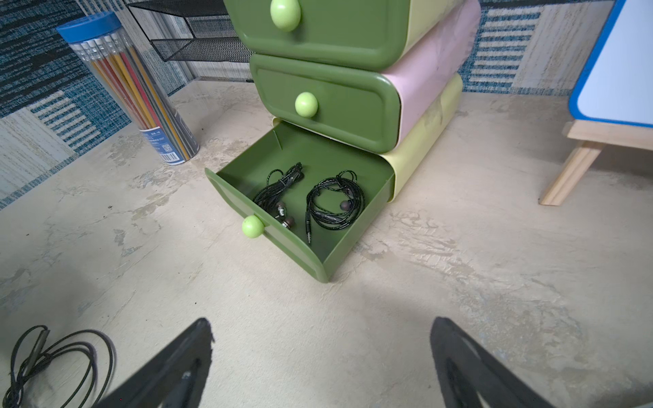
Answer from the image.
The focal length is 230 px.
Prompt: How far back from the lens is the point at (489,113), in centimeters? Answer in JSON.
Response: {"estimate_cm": 37.2}

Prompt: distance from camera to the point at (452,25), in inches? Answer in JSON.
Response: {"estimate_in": 8.6}

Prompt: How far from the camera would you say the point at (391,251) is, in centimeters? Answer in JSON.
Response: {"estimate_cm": 25.5}

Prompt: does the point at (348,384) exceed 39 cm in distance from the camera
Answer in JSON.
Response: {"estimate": false}

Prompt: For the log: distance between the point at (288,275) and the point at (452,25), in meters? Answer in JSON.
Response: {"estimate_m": 0.287}

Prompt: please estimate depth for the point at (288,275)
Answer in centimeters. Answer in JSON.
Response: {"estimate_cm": 25.7}

